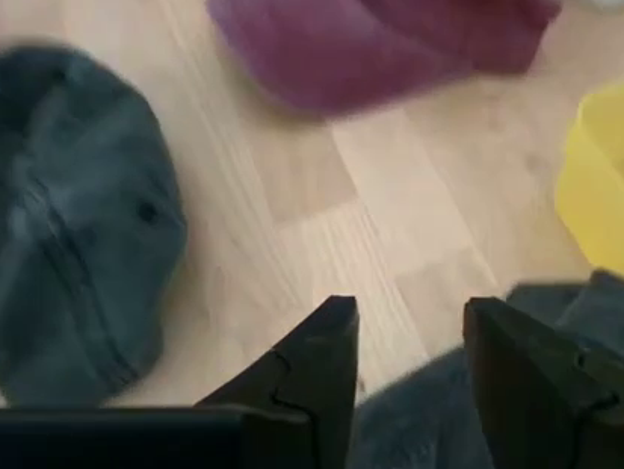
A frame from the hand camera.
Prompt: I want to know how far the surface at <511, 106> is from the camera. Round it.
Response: About 27 centimetres.

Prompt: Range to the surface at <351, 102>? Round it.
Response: About 27 centimetres.

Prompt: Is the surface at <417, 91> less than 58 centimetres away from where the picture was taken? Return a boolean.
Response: True

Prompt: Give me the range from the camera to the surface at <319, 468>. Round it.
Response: About 7 centimetres.

